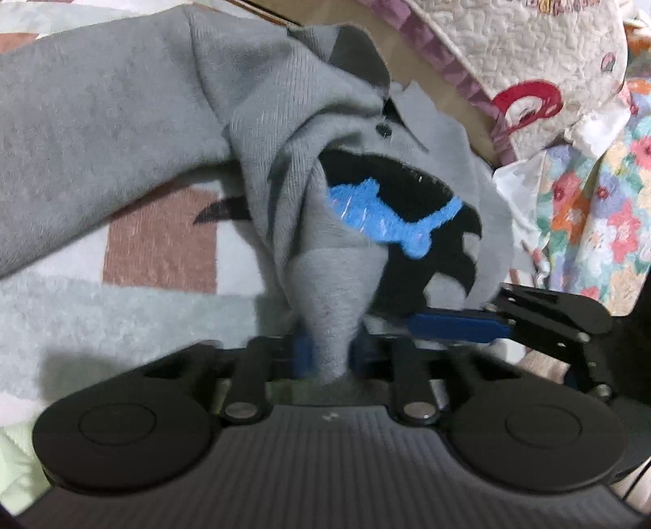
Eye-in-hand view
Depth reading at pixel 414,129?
343 mm
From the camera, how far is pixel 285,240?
156 mm
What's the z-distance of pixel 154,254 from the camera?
142 mm
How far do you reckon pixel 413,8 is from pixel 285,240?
414 mm
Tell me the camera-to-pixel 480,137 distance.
612 mm
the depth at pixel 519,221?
696 mm
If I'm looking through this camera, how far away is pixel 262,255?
186 mm
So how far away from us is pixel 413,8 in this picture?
327 mm
